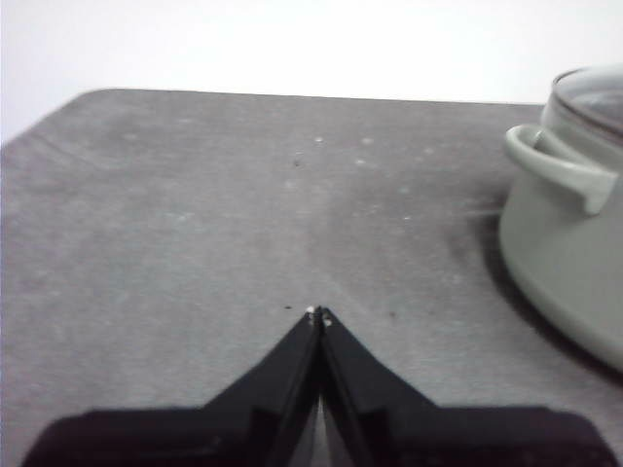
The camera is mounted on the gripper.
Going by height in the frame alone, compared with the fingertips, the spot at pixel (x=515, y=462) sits lower.
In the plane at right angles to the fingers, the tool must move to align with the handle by 5.5 inches to the right and 0.8 inches up.
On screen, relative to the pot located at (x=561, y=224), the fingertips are lower.
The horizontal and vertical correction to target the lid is 7.4 inches to the right and 2.2 inches up.
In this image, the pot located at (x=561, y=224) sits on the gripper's right.
